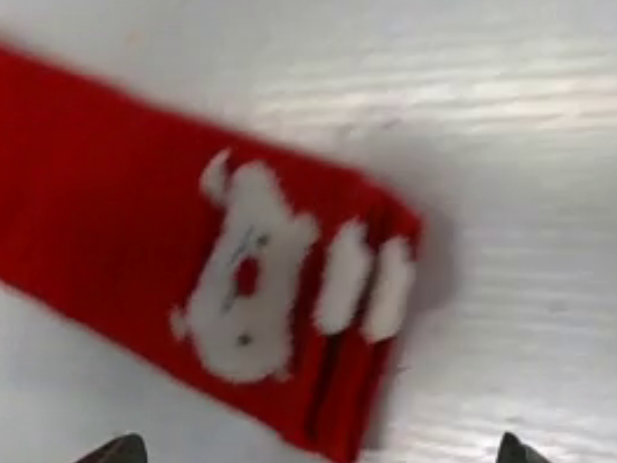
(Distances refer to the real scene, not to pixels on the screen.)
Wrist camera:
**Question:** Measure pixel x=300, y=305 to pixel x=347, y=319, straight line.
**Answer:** Approximately 16 mm

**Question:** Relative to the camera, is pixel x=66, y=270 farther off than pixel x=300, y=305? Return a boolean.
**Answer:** True

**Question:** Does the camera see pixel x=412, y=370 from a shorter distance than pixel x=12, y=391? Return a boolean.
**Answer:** True

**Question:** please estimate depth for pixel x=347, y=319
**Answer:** Approximately 248 mm

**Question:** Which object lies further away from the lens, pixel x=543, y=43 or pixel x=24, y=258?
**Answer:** Pixel x=24, y=258

